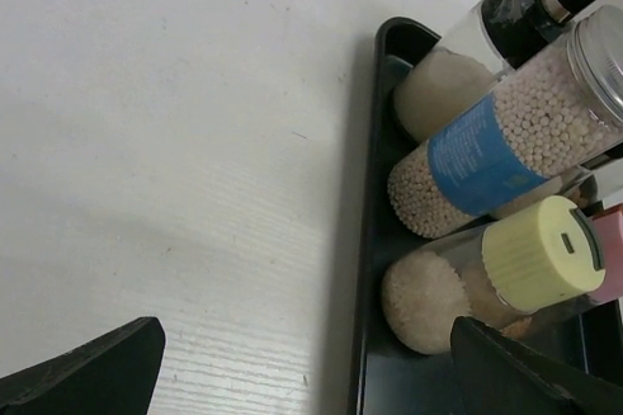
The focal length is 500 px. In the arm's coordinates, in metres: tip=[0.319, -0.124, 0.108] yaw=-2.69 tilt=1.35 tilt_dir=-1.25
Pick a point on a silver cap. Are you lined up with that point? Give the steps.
Silver cap: at (613, 53)
Going straight down, the gripper lands at: (199, 385)
Gap right in the image: about 0.111 m
Gap up in the image: about 0.122 m
Image right, in the arm's axes = (cos(yaw), sin(yaw)) = (cos(-2.69), sin(-2.69)) = (-0.900, -0.436)
Image up, in the arm's axes = (-sin(yaw), cos(yaw)) = (0.436, -0.900)
Move = gap right * image right + gap up * image up = 0.111 * (-0.900, -0.436) + 0.122 * (0.436, -0.900) = (-0.047, -0.158) m
Goal = tip + move = (0.319, -0.124) + (-0.047, -0.158) = (0.272, -0.282) m
Length of the move = sqrt((-0.047)^2 + (-0.158)^2) = 0.165 m
Lined up (within 0.02 m)? 0.165 >= 0.02, so no
